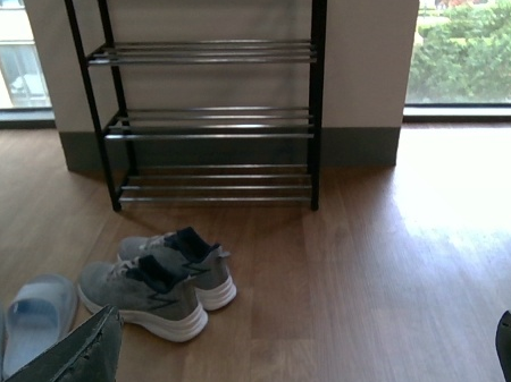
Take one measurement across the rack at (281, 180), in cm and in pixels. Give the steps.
True size: about 51.9 cm
Opposite edges: (82, 77), (323, 77)
Apparent size = 323 - 82 = 241 px
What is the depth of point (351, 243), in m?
1.004
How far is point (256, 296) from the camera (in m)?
0.860
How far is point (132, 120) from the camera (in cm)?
120.5
